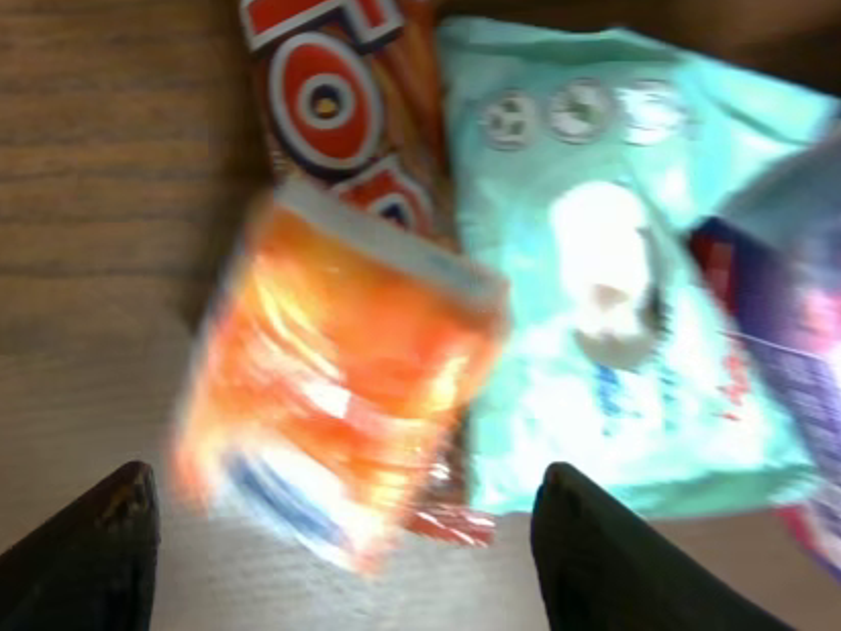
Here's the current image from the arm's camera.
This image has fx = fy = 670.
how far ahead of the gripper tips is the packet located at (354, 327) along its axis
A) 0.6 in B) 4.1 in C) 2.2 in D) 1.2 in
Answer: D)
